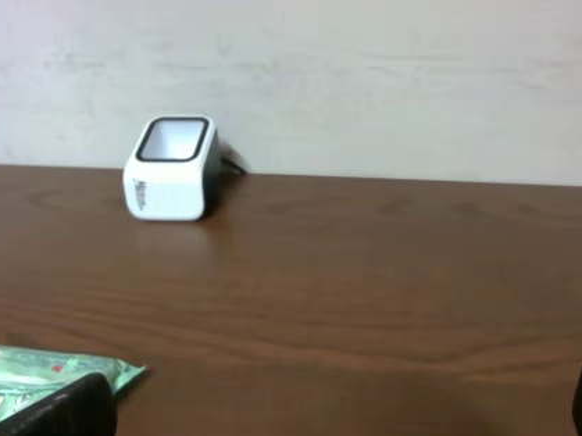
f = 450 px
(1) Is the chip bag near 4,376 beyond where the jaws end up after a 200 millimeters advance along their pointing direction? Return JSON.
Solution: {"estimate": false}
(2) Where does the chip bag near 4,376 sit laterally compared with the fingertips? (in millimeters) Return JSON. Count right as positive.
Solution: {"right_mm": -204}
